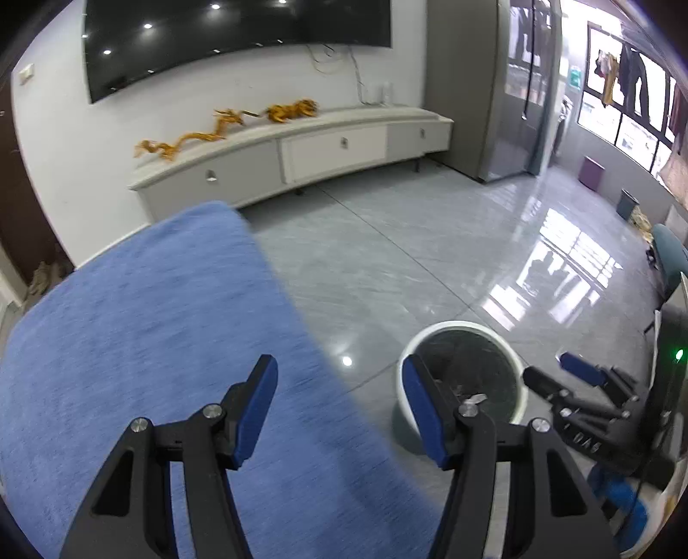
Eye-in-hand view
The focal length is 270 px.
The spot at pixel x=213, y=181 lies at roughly 912 millimetres from the camera.
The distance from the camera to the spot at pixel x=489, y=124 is 1189 millimetres.
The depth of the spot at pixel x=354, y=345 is 741 millimetres.
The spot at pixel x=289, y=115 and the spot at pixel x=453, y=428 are 1324 millimetres apart.
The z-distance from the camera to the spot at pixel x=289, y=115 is 1033 millimetres.
